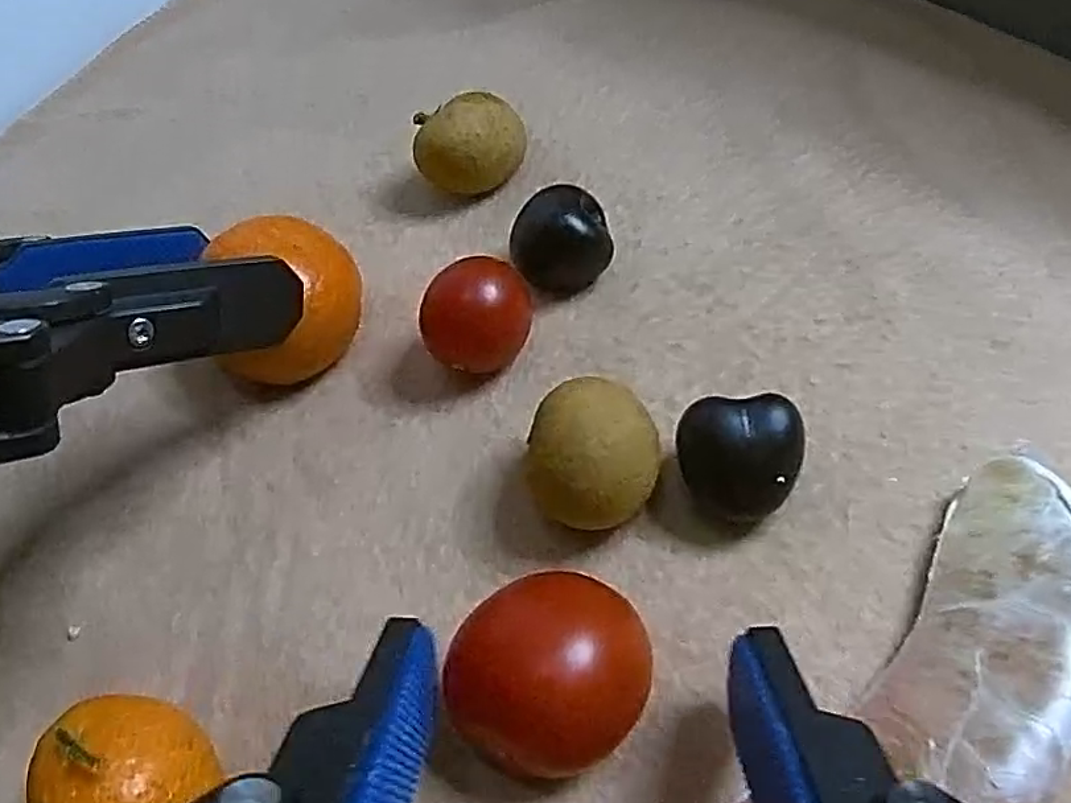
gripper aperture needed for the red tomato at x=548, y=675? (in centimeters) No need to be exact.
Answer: About 3 cm
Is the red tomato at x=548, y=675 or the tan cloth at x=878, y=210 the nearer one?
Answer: The red tomato
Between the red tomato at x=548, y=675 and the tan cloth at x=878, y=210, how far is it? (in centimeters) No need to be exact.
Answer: About 14 cm
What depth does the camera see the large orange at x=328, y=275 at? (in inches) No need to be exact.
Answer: About 7 in
